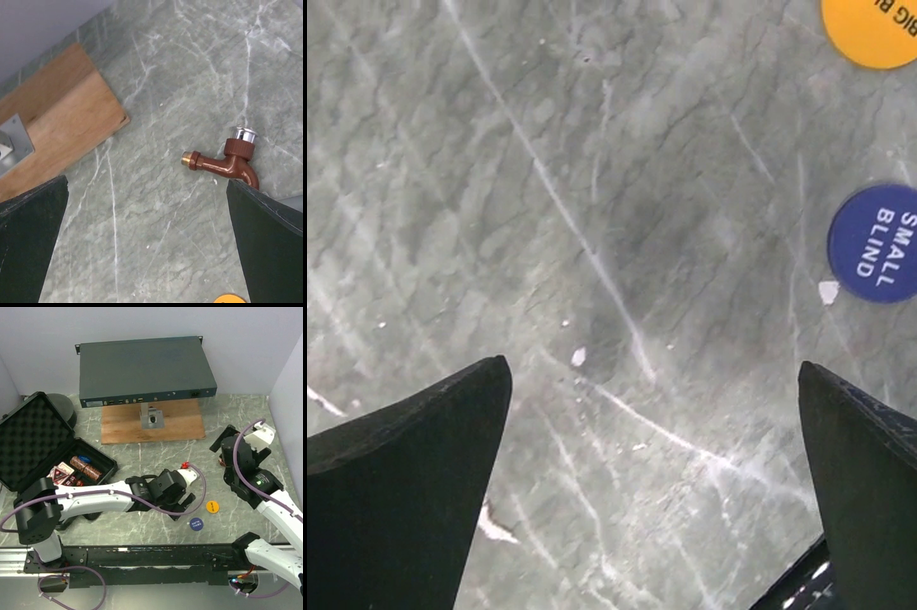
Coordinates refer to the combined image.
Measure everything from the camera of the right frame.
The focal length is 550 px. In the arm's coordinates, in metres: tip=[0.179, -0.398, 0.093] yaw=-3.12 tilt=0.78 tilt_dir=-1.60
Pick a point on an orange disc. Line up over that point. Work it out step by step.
Orange disc: at (884, 25)
Going straight down, the gripper lands at: (650, 329)
Offset right in the picture ≈ 0.087 m
Offset up in the picture ≈ 0.118 m
Picture right, in the arm's axes = (cos(yaw), sin(yaw)) = (cos(-3.12), sin(-3.12)) = (-1.000, -0.022)
Picture up, in the arm's axes = (-sin(yaw), cos(yaw)) = (0.022, -1.000)
Move = offset right × picture right + offset up × picture up = 0.087 × (-1.000, -0.022) + 0.118 × (0.022, -1.000) = (-0.084, -0.120) m
Target = tip + move = (0.179, -0.398) + (-0.084, -0.120) = (0.095, -0.518) m
Length of the move = √((-0.084)² + (-0.120)²) = 0.146 m
Lined up before moving (within 0.02 m)? 0.146 ≥ 0.02, so no
